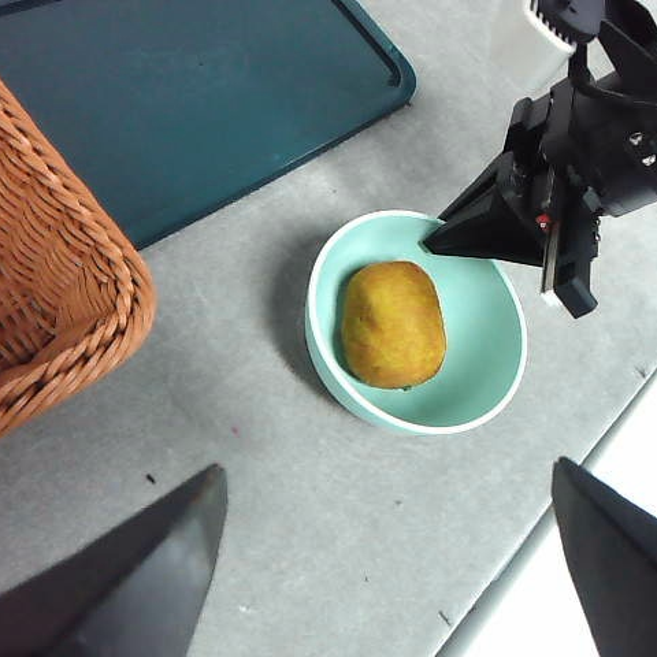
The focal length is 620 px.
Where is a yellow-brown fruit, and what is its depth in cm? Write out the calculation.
Position in the image: (392, 325)
Opposite edges: (384, 261), (398, 388)
Apparent size = sqrt((398 - 384)^2 + (388 - 261)^2) = 128 px
Real size ≈ 6.7 cm
Depth = focal length * real size / apparent size = 620 * 6.7 / 128 = 32.5 cm
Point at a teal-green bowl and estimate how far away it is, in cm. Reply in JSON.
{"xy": [485, 356], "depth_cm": 34.5}
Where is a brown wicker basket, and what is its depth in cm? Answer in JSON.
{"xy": [13, 247], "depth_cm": 27.7}
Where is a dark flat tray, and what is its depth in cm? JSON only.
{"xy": [192, 96], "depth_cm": 36.4}
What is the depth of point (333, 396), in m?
0.335
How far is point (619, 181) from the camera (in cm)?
27.8
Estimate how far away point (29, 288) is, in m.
0.281
